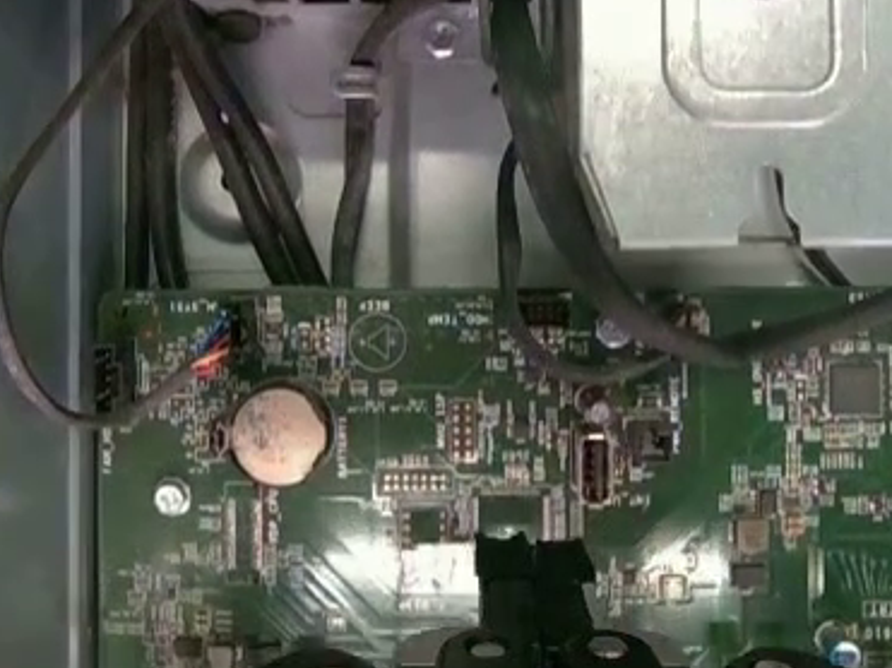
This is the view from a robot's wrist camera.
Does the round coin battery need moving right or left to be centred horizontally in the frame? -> right
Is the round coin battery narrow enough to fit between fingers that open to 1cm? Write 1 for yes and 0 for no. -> 0
